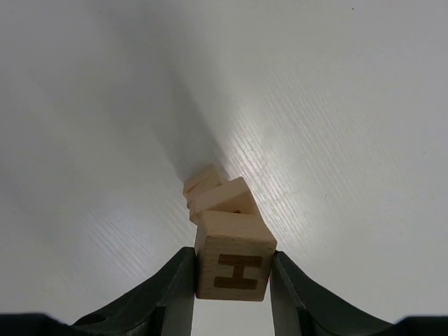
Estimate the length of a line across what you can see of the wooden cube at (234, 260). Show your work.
True size ≈ 3.8 cm
Opposite edges: (232, 299), (237, 214)
Size in pixels = √((237 − 232)² + (299 − 214)²) = 85 px
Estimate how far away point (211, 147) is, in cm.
27.4
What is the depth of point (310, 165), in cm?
28.8
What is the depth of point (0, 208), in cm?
27.0
